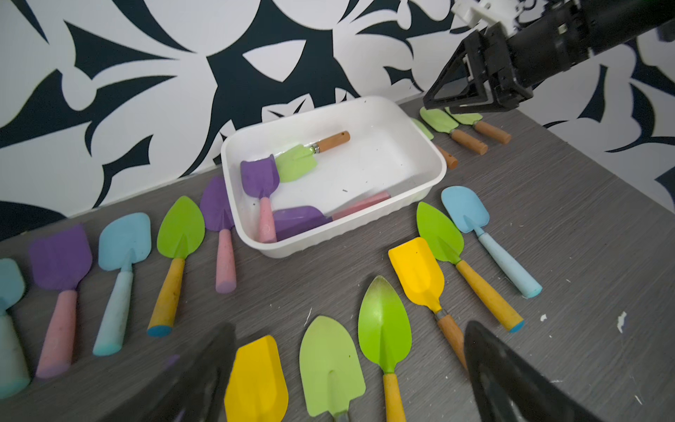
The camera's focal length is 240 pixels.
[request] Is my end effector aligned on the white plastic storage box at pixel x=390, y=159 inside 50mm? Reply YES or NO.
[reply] NO.
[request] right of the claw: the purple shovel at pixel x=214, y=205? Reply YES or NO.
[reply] NO.
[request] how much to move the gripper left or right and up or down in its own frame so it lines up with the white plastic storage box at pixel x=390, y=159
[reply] Right 97mm and down 60mm.
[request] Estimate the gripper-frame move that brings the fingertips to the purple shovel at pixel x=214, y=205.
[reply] Left 233mm, down 106mm and forward 312mm.
